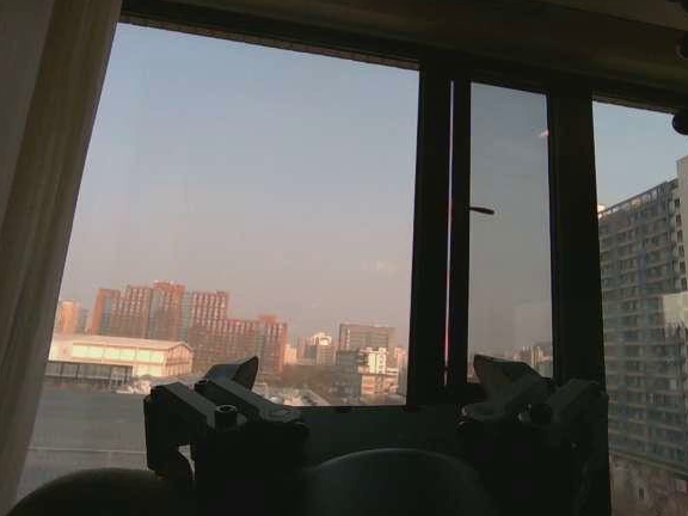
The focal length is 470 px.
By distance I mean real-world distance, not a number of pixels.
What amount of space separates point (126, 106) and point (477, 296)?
105.8 cm

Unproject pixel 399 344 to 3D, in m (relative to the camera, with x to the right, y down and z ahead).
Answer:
(0.145, 0.226, 1.236)

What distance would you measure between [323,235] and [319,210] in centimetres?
6.9

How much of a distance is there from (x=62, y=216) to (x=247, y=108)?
540 mm

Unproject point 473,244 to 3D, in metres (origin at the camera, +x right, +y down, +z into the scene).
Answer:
(0.361, -0.038, 1.318)

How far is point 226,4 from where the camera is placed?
1.31m

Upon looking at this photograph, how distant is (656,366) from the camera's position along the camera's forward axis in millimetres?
1334

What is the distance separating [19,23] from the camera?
0.74 m

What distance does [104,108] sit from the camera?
1.21 m

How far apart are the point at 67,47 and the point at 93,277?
53.5cm

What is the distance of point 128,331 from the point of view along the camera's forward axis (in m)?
1.12

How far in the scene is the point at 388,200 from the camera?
4.275ft

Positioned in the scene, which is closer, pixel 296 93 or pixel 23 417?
pixel 23 417

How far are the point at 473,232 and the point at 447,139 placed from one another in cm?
28.0

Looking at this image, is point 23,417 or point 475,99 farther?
point 475,99

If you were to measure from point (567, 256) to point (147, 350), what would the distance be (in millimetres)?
1151

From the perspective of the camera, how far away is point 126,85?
1.24 meters

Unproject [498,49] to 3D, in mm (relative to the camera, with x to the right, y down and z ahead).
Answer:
(462, -623, 1408)

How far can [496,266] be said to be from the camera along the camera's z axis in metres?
1.32

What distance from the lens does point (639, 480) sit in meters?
1.27

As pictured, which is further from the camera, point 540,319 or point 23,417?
point 540,319
